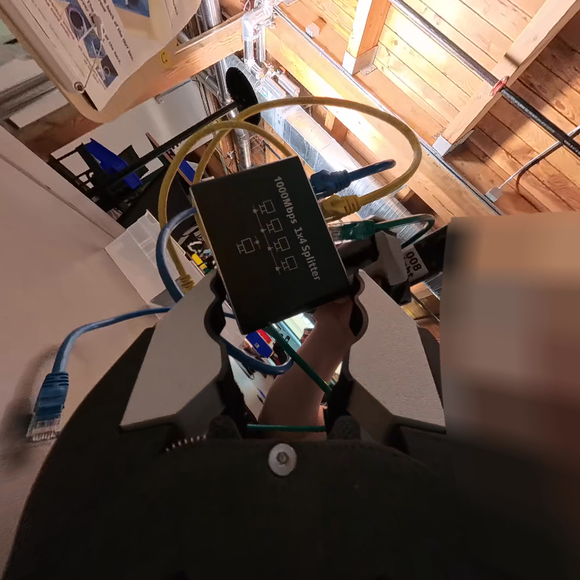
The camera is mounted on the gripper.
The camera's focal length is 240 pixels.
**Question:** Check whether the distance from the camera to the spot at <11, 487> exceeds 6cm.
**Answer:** Yep.

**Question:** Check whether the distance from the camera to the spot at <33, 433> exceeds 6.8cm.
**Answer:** Yep.

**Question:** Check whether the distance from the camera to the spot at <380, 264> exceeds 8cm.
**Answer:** Yep.

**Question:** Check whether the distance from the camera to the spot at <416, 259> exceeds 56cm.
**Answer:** Nope.

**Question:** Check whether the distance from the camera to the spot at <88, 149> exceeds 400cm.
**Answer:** Nope.

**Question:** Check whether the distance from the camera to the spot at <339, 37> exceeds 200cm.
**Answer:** Yep.

